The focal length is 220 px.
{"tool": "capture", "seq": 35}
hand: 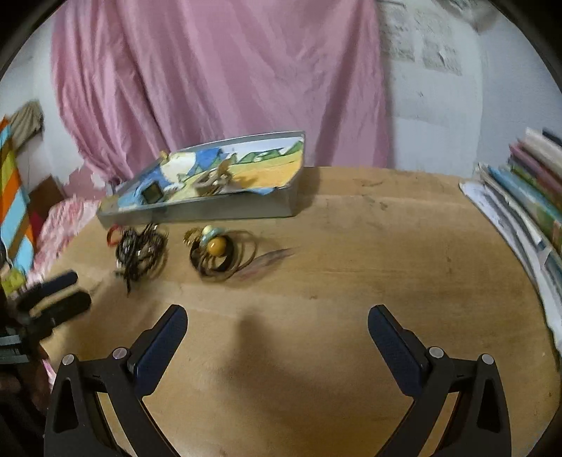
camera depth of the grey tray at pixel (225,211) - 231 millimetres.
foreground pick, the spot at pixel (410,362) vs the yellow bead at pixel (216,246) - The spot at pixel (410,362).
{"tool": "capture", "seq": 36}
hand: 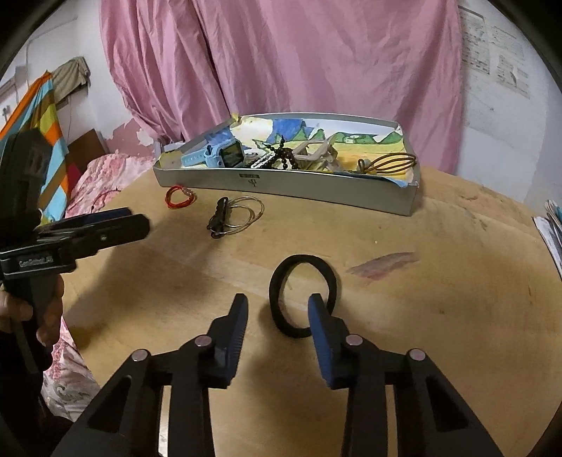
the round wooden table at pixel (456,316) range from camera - 107 millimetres.
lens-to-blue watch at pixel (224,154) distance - 254 millimetres.
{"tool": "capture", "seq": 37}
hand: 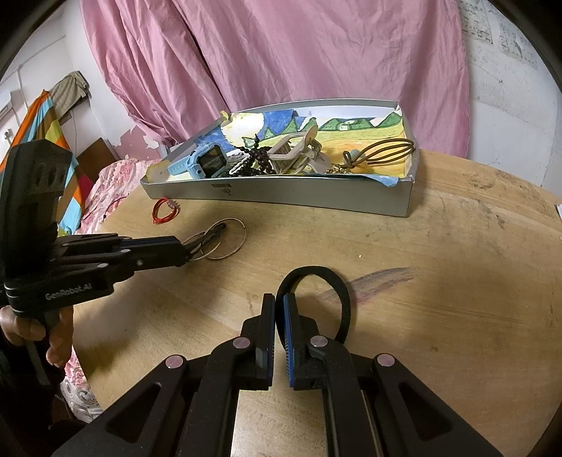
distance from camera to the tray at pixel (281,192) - 178 millimetres.
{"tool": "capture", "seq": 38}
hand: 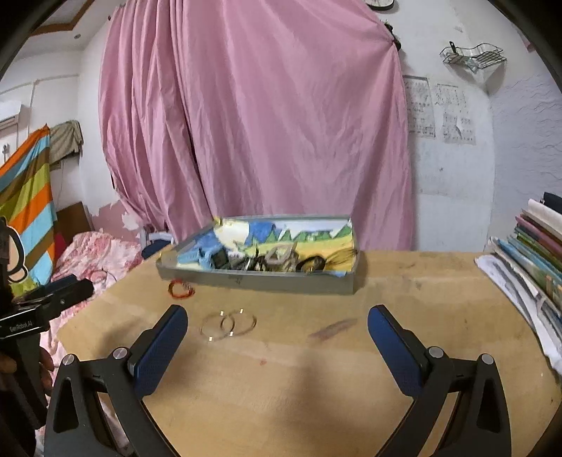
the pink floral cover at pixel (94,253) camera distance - 1335 millimetres.
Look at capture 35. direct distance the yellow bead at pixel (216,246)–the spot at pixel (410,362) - 172 millimetres.
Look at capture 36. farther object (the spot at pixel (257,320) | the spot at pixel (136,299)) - The spot at pixel (136,299).
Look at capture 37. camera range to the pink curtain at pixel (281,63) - 594 millimetres.
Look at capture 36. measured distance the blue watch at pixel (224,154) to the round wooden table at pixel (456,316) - 295 millimetres.
